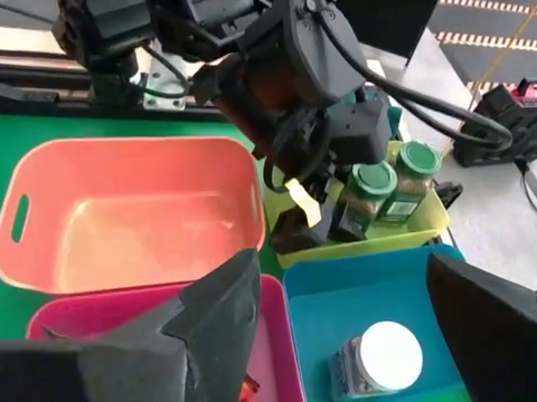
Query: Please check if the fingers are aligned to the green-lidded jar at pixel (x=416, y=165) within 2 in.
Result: No.
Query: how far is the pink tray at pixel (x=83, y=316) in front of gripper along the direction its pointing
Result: 14.0 cm.
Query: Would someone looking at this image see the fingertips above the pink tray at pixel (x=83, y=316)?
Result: Yes.
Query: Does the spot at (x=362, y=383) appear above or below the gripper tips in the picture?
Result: Below.
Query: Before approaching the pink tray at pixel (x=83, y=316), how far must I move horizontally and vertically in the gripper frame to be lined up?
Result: Left: 19.5 cm, then down: 12.9 cm.
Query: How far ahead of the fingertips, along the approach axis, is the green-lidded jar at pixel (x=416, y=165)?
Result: 25.8 cm.
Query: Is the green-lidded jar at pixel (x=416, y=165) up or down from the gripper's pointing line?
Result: Down.
